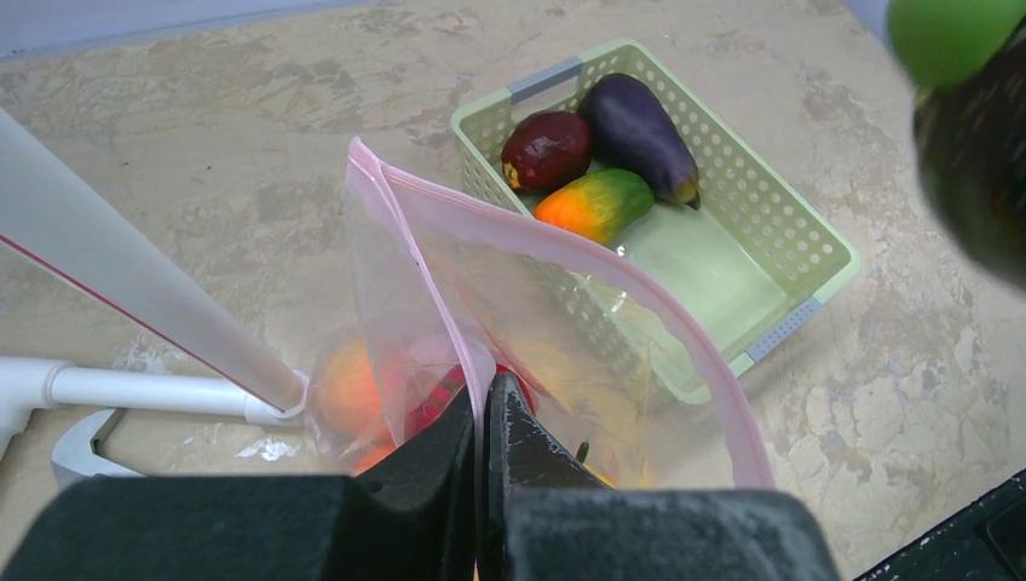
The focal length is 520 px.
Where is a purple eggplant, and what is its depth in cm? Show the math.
Pixel: (639, 145)
Edge pixels: (597, 82), (675, 203)
Apparent size = √((675 − 597)² + (203 − 82)²) = 144 px
Real size ≈ 13.3 cm
Distance from the camera = focal length × real size ÷ apparent size = 520 × 13.3 ÷ 144 = 48.0 cm
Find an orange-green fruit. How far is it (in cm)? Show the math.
Pixel: (607, 199)
Edge pixels: (575, 180), (618, 234)
Apparent size = √((618 − 575)² + (234 − 180)²) = 69 px
Real size ≈ 5.9 cm
Distance from the camera = focal length × real size ÷ apparent size = 520 × 5.9 ÷ 69 = 44.5 cm
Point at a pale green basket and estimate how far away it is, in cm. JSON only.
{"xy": [749, 259], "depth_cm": 49.4}
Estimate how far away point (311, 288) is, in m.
0.43
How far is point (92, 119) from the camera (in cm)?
47.1
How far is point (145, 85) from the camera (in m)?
0.49
